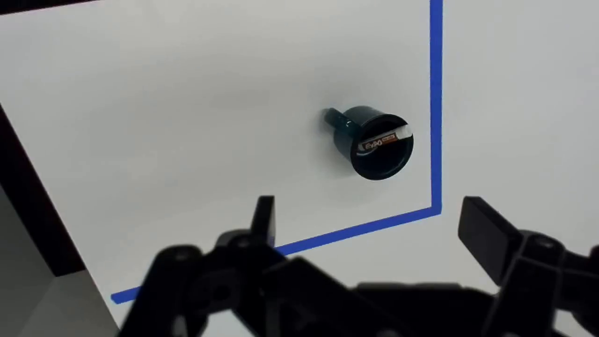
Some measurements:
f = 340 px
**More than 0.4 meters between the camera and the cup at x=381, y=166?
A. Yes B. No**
A. Yes

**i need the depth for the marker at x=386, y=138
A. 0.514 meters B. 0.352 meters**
A. 0.514 meters

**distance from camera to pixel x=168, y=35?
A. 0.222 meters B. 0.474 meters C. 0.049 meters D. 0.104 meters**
B. 0.474 meters

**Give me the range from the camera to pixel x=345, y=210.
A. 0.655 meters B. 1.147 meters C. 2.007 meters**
A. 0.655 meters

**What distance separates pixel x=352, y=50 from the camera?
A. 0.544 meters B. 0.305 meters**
A. 0.544 meters

